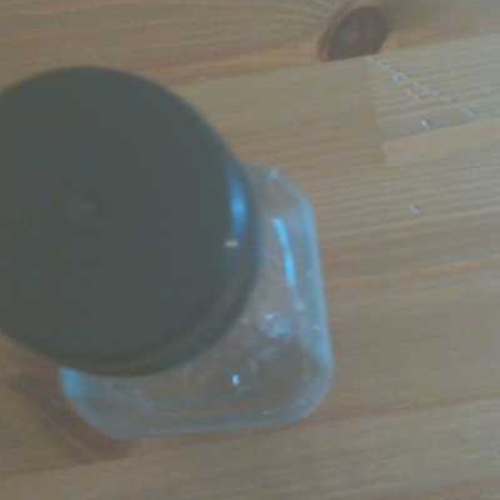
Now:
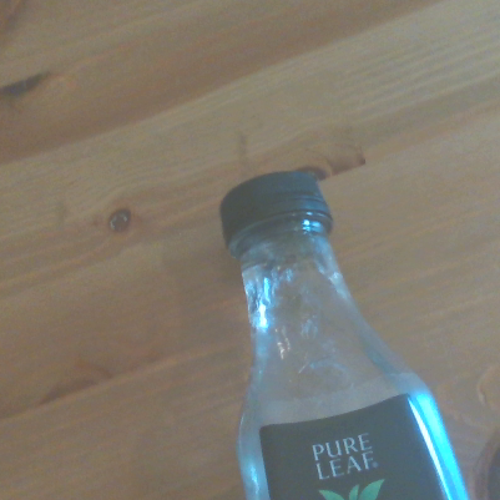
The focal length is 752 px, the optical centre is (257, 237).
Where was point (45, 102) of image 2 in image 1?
out of view
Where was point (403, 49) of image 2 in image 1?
out of view
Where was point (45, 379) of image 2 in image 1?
out of view
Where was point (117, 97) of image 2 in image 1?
out of view
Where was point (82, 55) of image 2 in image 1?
out of view
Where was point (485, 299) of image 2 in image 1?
out of view
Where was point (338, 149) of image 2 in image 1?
out of view
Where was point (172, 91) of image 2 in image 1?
out of view
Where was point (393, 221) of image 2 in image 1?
out of view
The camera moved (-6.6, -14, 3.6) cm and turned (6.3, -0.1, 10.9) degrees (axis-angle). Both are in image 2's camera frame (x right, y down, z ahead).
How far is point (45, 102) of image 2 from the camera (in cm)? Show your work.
Same point in image 1: out of view, so can't triangulate
Depth ~ 33.7 cm
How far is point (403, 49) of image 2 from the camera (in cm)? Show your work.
Same point in image 1: out of view, so can't triangulate
Depth ~ 33.2 cm
